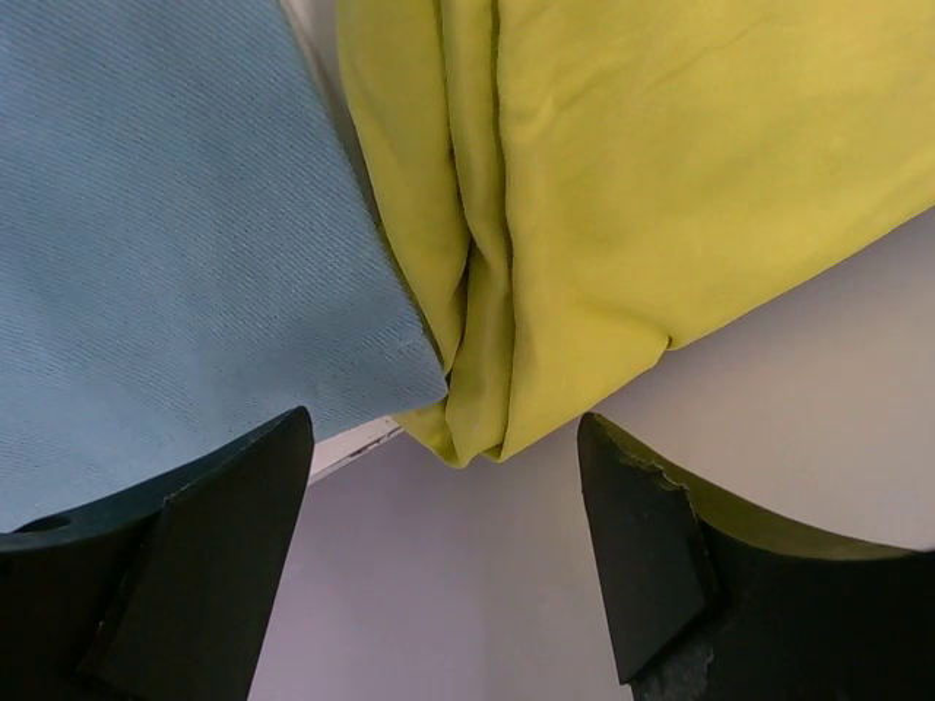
The fingertips would draw even with the blue cloth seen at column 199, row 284 after a forward move of 32 mm.
Relative to the gripper, the blue cloth is on the left.
